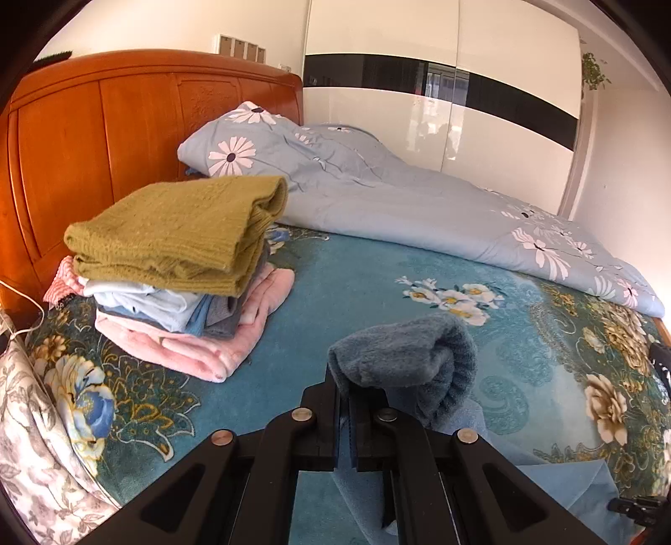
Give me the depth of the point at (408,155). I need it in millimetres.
About 1575 mm.
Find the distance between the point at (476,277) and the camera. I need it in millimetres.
About 530 mm from the camera.
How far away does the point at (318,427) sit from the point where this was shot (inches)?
About 3 in from the camera.
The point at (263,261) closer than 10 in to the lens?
No.
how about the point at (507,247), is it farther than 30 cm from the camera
Yes.
